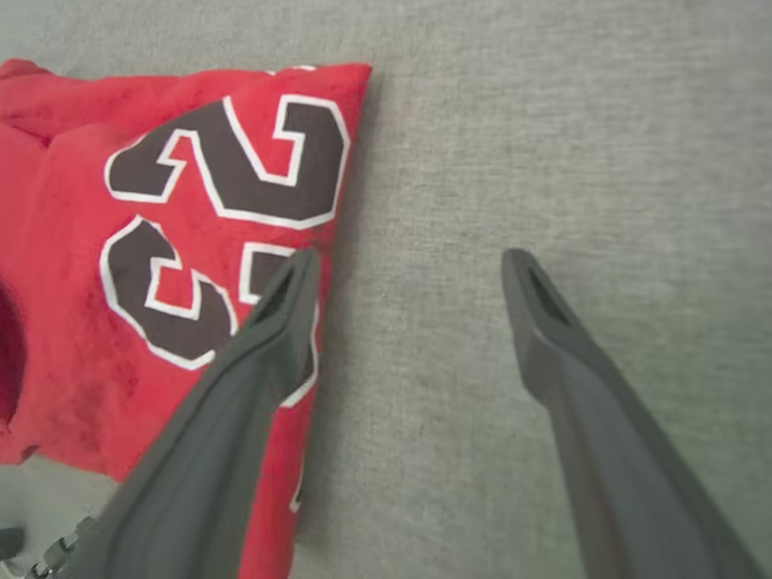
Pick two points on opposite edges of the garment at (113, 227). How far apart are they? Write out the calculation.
Physical size ≈ 15.4 cm
Edge pixels: (80, 468), (134, 77)
Apparent size = √((134 - 80)² + (468 - 77)²) = 395 px
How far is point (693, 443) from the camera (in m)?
0.104
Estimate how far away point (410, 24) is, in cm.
15.5
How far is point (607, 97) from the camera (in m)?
0.124
